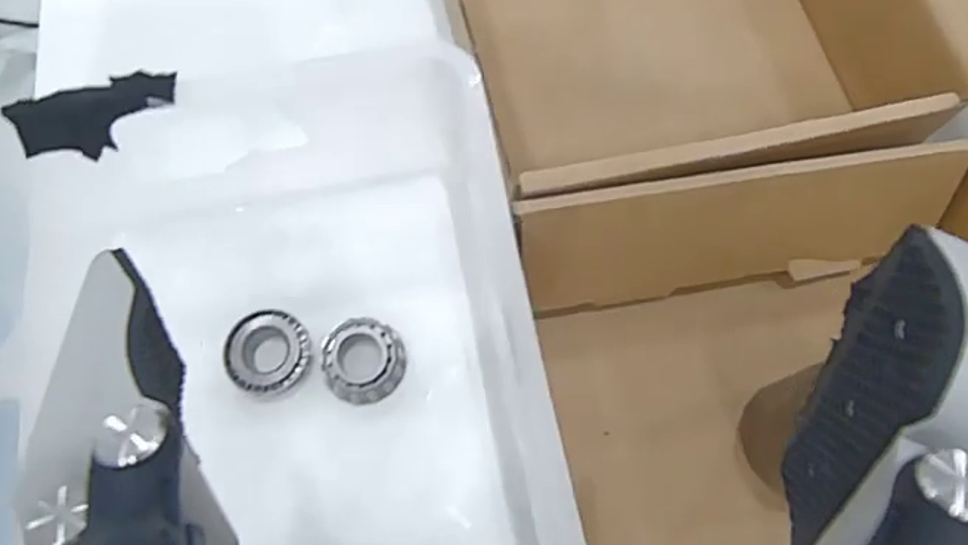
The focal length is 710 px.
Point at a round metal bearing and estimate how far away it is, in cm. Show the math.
Location: (266, 352)
Edges: (267, 309), (267, 395)
Span in pixels = 395 − 309 = 86 px
Actual span ≈ 3.7 cm
Depth = focal length × actual span ÷ span in pixels = 710 × 3.7 ÷ 86 = 30.5 cm
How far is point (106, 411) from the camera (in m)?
0.086
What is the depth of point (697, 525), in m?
0.297
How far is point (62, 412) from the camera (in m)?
0.087
